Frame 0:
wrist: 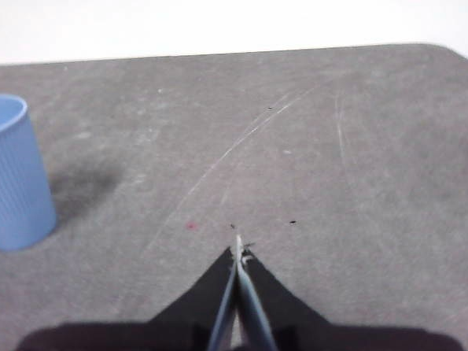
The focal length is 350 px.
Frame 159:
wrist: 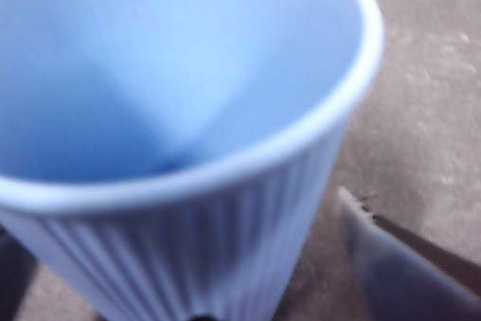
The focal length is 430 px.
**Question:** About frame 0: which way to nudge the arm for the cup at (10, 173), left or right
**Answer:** Pretty sure it's left.

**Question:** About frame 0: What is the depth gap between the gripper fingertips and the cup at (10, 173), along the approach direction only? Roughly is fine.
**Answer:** About 13 centimeters along the axis.

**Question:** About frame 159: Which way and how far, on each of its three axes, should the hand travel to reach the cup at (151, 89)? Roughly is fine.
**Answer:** Travel 1 centimeter to the left, 4 centimeters up and 1 centimeter forward.

